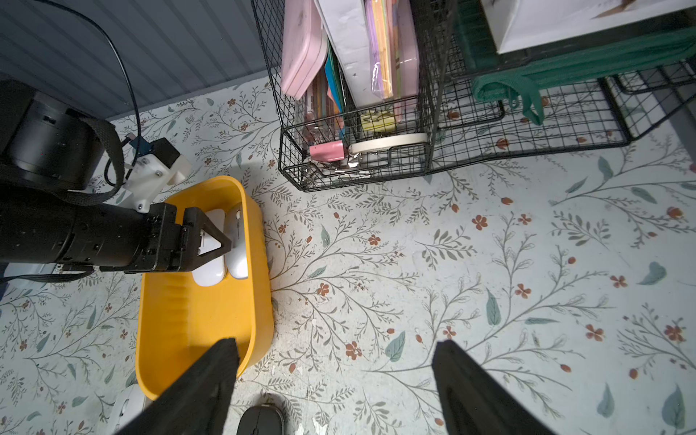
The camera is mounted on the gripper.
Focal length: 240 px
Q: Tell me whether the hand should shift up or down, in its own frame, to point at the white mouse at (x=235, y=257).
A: down
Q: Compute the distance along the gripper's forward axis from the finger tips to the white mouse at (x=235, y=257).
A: 22.2 centimeters
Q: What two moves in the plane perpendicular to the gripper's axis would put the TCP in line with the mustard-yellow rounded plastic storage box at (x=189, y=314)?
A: 21.7 centimeters left; 19.4 centimeters down
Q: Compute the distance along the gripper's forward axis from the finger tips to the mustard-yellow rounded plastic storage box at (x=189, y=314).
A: 19.1 centimeters
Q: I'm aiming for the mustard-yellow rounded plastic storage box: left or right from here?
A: left
